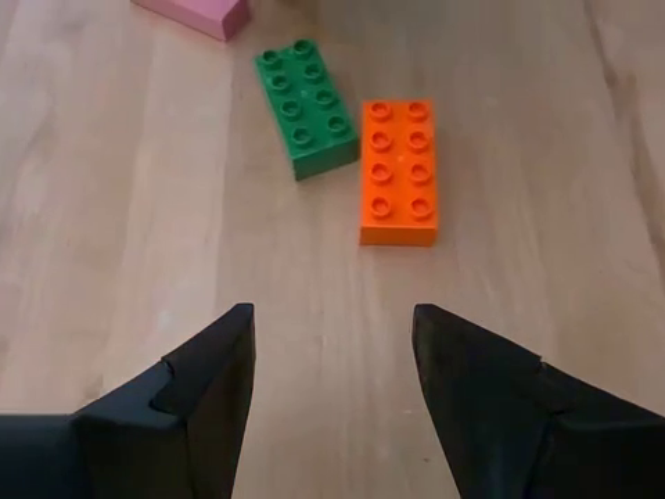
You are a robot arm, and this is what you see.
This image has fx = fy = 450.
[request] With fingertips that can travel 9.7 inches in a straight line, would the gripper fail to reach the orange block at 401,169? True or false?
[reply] false
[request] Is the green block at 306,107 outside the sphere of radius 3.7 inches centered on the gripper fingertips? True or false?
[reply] true
